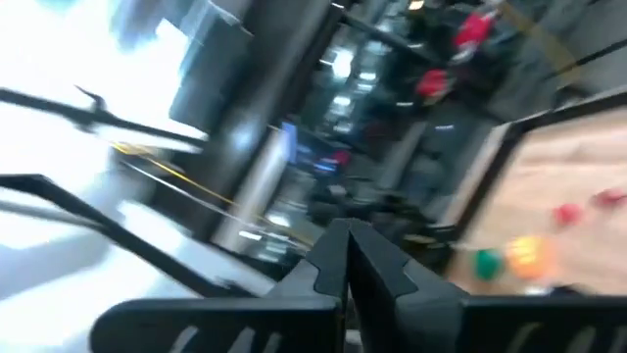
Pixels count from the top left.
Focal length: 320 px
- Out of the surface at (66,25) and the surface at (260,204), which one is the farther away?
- The surface at (260,204).
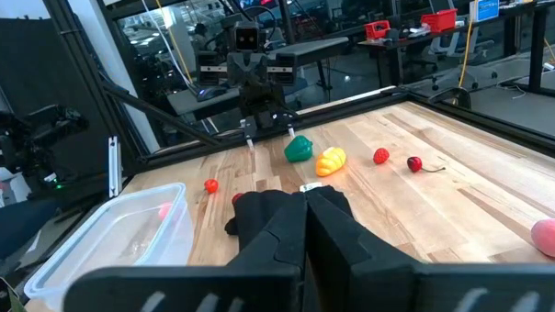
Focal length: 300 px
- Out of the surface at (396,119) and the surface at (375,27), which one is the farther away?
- The surface at (375,27).
